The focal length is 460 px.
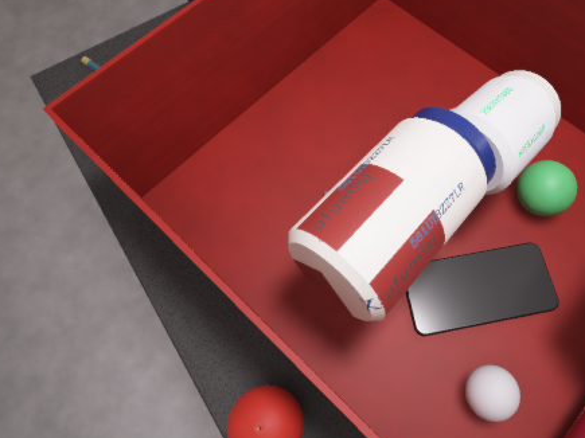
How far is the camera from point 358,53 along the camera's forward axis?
55.6 centimetres

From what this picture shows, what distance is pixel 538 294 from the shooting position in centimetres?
42.7

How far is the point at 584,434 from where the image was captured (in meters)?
0.34

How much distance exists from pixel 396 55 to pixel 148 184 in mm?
323

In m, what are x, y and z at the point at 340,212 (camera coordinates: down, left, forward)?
(-0.004, -0.030, 0.283)

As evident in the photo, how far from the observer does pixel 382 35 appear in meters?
0.56

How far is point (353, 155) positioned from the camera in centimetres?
50.8

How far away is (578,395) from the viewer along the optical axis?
1.317 feet

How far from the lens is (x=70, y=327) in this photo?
1.15 meters

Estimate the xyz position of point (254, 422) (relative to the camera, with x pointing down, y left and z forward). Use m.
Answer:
(0.158, 0.028, 0.374)

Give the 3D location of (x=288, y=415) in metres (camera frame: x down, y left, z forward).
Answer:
(0.156, 0.002, 0.380)

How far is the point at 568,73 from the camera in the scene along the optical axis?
0.45 m

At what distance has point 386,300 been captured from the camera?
27.8cm

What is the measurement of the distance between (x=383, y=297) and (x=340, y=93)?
0.33 m
